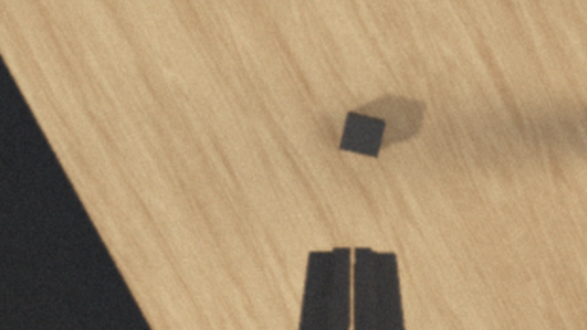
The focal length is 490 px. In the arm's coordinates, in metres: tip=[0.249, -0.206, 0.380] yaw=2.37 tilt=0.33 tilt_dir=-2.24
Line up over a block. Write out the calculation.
Block: pixel (363, 134)
Going straight down, the gripper lands at: (364, 138)
Error right in the image: about -0.001 m
Error up in the image: about 0.003 m
Image right, in the arm's axes = (cos(yaw), sin(yaw)) = (cos(2.37), sin(2.37)) = (-0.717, 0.697)
Image up, in the arm's axes = (-sin(yaw), cos(yaw)) = (-0.697, -0.717)
Move = error right * image right + error up * image up = -0.001 * (-0.717, 0.697) + 0.003 * (-0.697, -0.717) = (-0.001, -0.003) m
Goal = tip + move = (0.249, -0.206) + (-0.001, -0.003) = (0.248, -0.209) m
Distance to move = sqrt((-0.001)^2 + (-0.003)^2) = 0.003 m
Lined up to begin with (within 0.02 m)? 0.003 < 0.02, so yes
